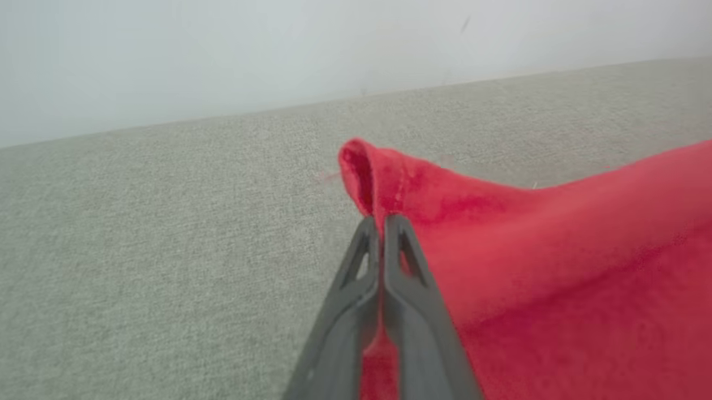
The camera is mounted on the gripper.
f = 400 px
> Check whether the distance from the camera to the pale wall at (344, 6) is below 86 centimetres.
Yes
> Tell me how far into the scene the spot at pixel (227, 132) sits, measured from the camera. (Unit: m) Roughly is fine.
0.27
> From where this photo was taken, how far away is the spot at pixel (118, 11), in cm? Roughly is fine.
37
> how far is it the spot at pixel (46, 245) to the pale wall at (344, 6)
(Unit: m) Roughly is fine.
0.34
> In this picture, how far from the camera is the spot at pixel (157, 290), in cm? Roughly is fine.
16
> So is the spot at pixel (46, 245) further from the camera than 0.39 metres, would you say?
No
